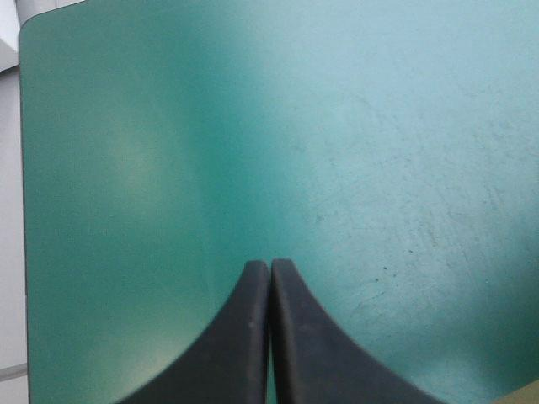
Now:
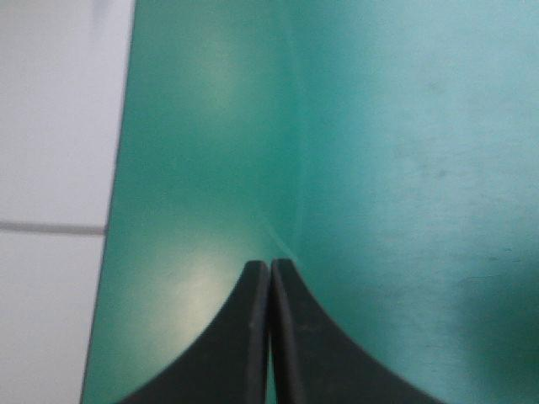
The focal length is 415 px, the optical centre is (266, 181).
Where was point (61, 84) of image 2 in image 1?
out of view
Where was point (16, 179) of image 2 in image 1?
out of view
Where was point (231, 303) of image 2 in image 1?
on the gripper
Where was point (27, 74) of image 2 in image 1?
out of view
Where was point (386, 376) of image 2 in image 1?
on the gripper
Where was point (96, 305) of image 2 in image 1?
out of view
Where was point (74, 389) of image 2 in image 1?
out of view
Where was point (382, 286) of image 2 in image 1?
hidden
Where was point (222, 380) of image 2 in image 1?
on the gripper
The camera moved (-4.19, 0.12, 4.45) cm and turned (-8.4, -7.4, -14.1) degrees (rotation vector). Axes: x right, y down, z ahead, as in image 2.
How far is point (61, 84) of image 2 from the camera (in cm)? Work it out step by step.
Match in image 1: out of view, so can't triangulate
Depth by eye ~ 40.3 cm
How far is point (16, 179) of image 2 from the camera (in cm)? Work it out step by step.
Match in image 1: out of view, so can't triangulate
Depth by eye ~ 38.9 cm
